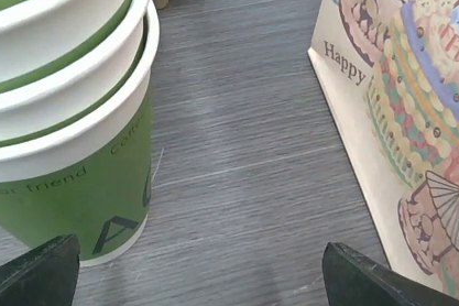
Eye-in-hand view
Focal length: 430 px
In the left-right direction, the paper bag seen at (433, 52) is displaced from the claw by 3 inches to the right.
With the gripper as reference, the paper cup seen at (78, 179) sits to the left.
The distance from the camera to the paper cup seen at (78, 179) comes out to 5 inches.
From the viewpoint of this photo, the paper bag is 6 inches away.
